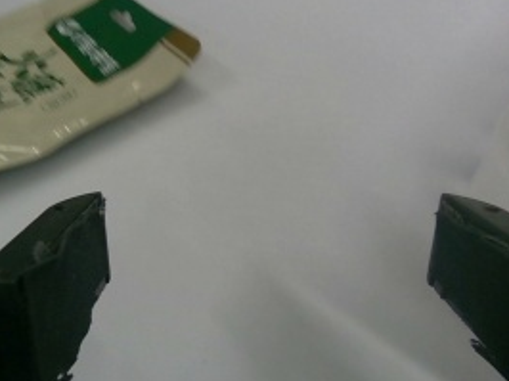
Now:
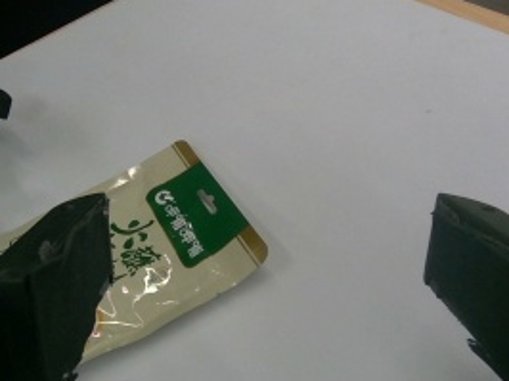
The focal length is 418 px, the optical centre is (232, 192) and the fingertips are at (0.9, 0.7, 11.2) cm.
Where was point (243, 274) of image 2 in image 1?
[171, 77]
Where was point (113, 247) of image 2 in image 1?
[5, 80]
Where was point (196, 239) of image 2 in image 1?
[110, 57]
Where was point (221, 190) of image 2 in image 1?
[139, 7]
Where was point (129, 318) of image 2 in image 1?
[20, 143]
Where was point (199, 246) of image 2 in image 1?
[114, 62]
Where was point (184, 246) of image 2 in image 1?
[94, 65]
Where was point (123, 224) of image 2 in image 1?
[15, 56]
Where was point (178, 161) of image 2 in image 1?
out of view
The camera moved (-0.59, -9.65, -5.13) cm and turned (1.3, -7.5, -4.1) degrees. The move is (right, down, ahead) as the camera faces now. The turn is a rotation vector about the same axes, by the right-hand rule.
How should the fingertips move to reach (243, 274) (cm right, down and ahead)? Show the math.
Same point in image 1: (171, 77)
Lens distortion: small
With the camera's turn undone = (171, 77) rotated by (-1.3, 7.5, 4.1) degrees = (234, 86)
Parallax in y = 86 - 274 = -188 px
Pixels from centre = 86 - 192 = -106 px
Depth = (focal length × move down - pixels from centre × move ahead) / parallax = (418 × (-9.65) - (-106) × (-5.13)) / (-188) = (-4033.7 - 543.78) / (-188) = -4577.48 / (-188) = 24.3 cm
Right of the camera = (x - centre x) × depth / focal length = (243 - 232) × 24.3 / 418 = 0.6 cm
Down from the camera = (y - centre y) × depth / focal length = (274 - 192) × 24.3 / 418 = 4.8 cm
From the fingertips = (right, down, depth) - fingertips = (0.6, 4.8, 24.3) - (0.9, 0.7, 11.2) = (-0.3, 4.1, 13.1) cm
Between the fingers? no
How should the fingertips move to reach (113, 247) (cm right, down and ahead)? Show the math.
Same point in image 1: (5, 80)
Lens distortion: small
With the camera's turn undone = (5, 80) rotated by (-1.3, 7.5, 4.1) degrees = (80, 83)
Parallax in y = 83 - 247 = -164 px
Pixels from centre = 83 - 192 = -109 px
Depth = (focal length × move down - pixels from centre × move ahead) / parallax = (418 × (-9.65) - (-109) × (-5.13)) / (-164) = (-4033.7 - 559.17) / (-164) = -4592.87 / (-164) = 28.0 cm
Right of the camera = (x - centre x) × depth / focal length = (113 - 232) × 28.0 / 418 = -8.0 cm
Down from the camera = (y - centre y) × depth / focal length = (247 - 192) × 28.0 / 418 = 3.7 cm
From the fingertips = (right, down, depth) - fingertips = (-8.0, 3.7, 28.0) - (0.9, 0.7, 11.2) = (-8.9, 3.0, 16.8) cm
Between the fingers? no
